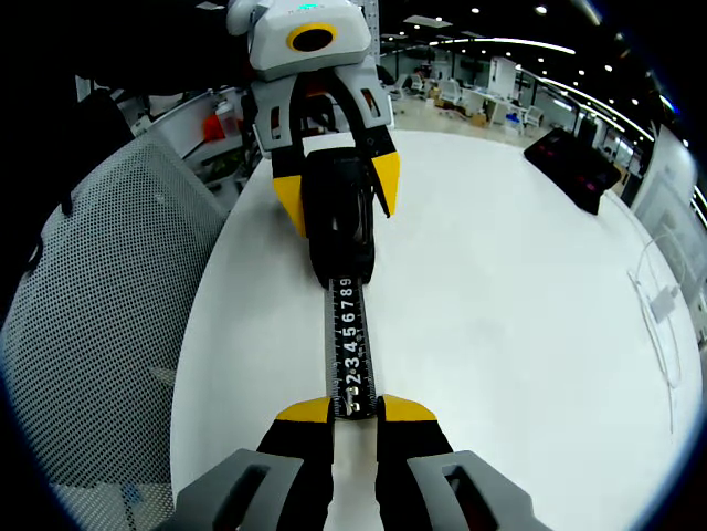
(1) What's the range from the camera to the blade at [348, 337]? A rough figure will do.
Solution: approximately 5 in
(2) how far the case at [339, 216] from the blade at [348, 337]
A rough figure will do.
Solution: approximately 3 in
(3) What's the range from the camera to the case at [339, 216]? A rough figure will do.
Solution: approximately 6 in
